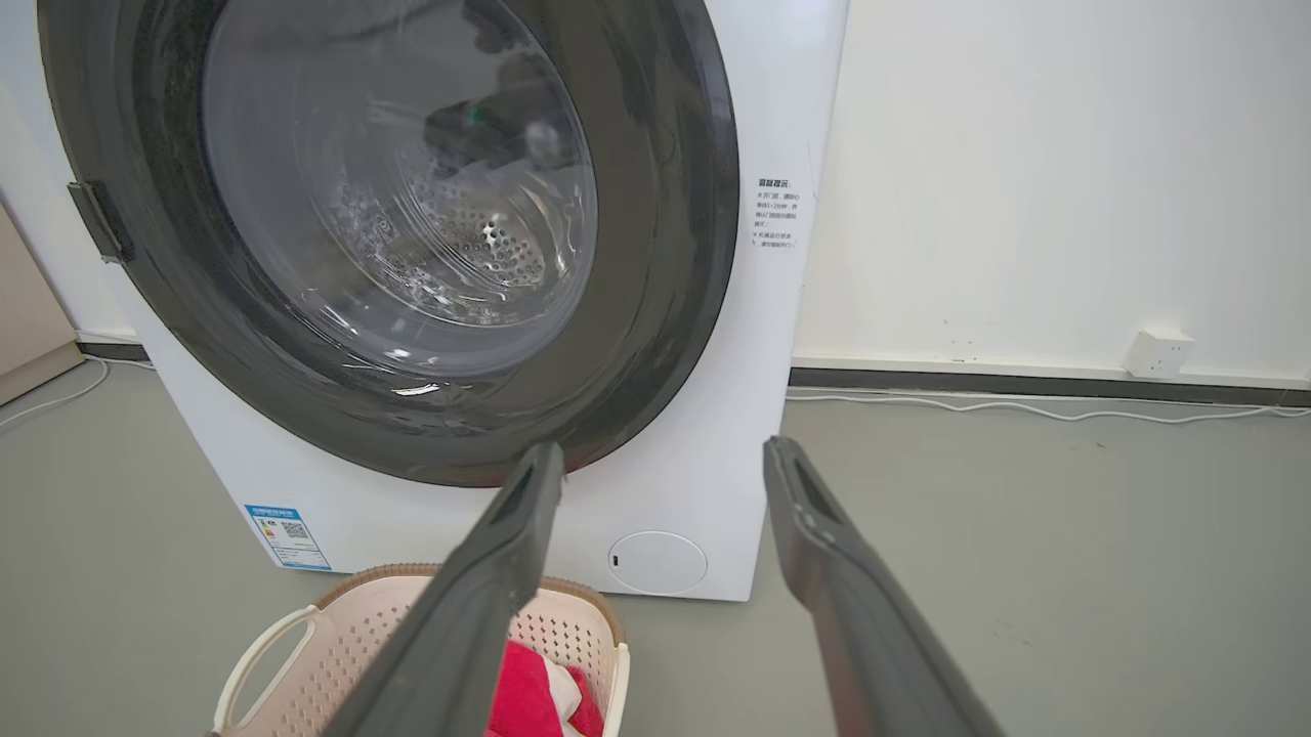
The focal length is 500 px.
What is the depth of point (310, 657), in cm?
47.9
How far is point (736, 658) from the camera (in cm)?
61.9
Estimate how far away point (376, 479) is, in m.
0.580
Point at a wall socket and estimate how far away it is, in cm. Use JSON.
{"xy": [1157, 352], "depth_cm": 114.3}
